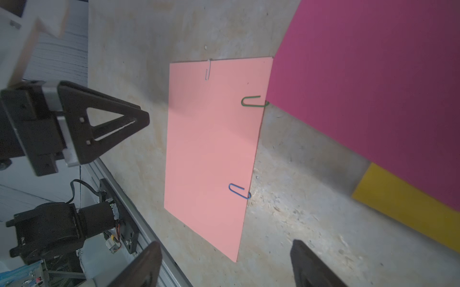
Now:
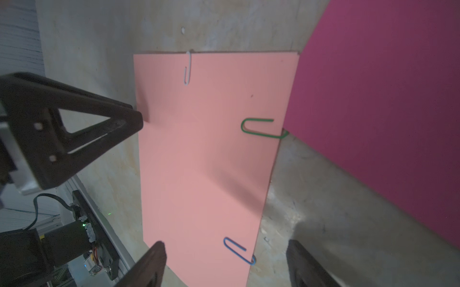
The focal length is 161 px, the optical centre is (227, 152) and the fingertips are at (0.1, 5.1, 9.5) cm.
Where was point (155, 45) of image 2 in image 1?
[185, 57]
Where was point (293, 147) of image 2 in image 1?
[272, 112]
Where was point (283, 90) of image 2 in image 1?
[265, 78]
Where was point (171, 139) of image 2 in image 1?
[194, 118]
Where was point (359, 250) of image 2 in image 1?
[310, 168]
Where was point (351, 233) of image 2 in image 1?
[305, 158]
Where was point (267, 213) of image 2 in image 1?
[257, 158]
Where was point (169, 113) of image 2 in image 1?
[193, 100]
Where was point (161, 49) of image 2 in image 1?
[189, 59]
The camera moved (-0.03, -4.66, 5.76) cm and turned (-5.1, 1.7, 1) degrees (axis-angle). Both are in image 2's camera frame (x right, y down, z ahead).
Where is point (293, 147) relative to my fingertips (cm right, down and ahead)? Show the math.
Match in image 1: (272, 112)
Lens distortion: small, but non-square pixels can throw off triangulation
Depth ≈ 8.9 cm
Right of the camera = (x - centre x) * depth / focal length = (293 - 227) * 8.9 / 161 = 3.6 cm
Down from the camera = (y - centre y) * depth / focal length = (147 - 152) * 8.9 / 161 = -0.3 cm
Offset = (right, down, depth) - fingertips = (3.6, -0.3, 8.9) - (0.1, 5.1, 9.5) = (3.5, -5.4, -0.6) cm
Between the fingers? no
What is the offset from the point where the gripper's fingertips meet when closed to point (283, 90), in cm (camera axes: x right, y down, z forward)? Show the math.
Match in image 1: (265, 78)
Lens distortion: small, but non-square pixels can throw off triangulation
Depth ≈ 8.7 cm
Right of the camera ≈ 3.0 cm
Down from the camera ≈ -3.1 cm
Offset = (right, down, depth) - fingertips = (3.0, -3.1, 8.7) - (0.1, 5.1, 9.5) = (2.9, -8.2, -0.8) cm
Between the fingers? no
